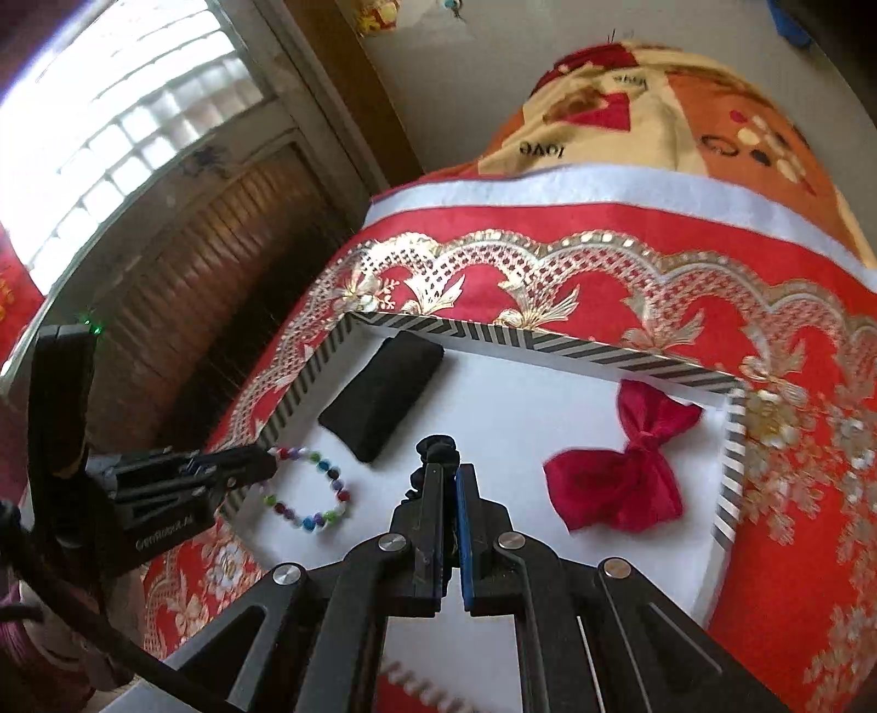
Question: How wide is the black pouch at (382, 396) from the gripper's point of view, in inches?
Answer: 1.9

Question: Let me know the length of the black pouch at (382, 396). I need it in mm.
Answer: 103

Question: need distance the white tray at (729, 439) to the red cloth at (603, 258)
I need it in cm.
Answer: 17.3

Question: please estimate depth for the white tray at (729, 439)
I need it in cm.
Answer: 14.3

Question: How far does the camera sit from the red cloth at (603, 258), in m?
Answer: 0.242

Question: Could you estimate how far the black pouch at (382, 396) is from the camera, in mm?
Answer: 245

